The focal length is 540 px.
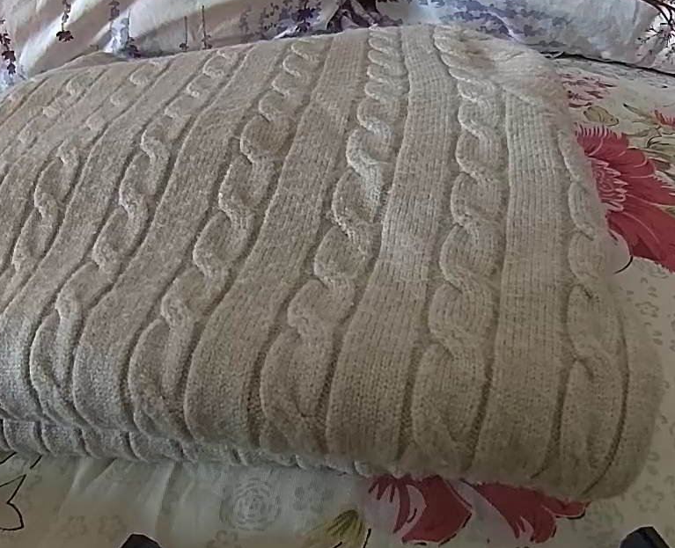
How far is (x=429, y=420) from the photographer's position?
0.283 feet

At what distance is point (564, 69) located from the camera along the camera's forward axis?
30.5 centimetres

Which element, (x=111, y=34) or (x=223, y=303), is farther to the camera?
(x=111, y=34)

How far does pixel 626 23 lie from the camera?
28.5 cm

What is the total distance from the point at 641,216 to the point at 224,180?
0.15 m

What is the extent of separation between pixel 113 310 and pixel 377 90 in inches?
4.13

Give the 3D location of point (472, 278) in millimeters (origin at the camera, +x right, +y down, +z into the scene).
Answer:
(27, 0, 107)

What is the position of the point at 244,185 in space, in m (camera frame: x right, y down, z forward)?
(-0.024, -0.023, 0.136)

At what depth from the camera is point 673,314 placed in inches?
5.76

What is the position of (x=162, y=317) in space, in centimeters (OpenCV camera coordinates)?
(-3.5, 0.8, 10.5)

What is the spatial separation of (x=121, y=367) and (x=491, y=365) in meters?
0.07

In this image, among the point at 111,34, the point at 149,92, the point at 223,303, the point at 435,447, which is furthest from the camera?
the point at 111,34

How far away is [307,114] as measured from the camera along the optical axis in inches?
6.02

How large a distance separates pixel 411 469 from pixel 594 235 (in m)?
0.07

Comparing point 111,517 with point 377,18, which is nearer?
point 111,517

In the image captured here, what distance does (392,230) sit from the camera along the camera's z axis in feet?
0.40

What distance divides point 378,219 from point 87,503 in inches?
3.84

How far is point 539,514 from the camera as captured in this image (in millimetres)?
103

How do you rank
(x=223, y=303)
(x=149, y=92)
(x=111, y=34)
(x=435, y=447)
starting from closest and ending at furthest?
(x=435, y=447), (x=223, y=303), (x=149, y=92), (x=111, y=34)

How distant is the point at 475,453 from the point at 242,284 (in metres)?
0.06

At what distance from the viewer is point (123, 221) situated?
0.13m

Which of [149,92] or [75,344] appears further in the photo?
[149,92]

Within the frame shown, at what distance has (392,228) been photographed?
0.398ft
